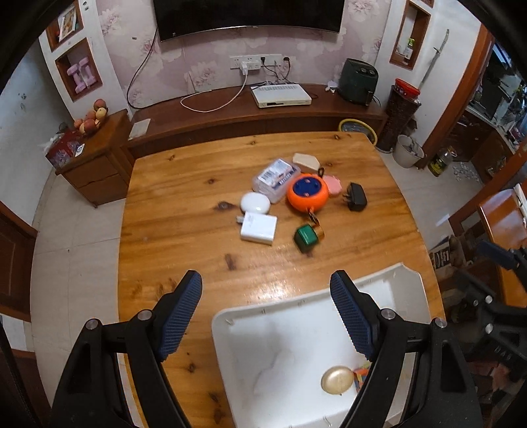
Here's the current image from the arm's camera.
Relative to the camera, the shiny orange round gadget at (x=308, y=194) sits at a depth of 35 centimeters.
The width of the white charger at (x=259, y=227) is 6 centimeters.
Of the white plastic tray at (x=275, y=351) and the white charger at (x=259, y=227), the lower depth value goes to the white plastic tray.
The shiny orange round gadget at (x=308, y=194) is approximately 8 centimeters in width.
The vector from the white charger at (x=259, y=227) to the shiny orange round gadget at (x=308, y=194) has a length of 11 centimeters.
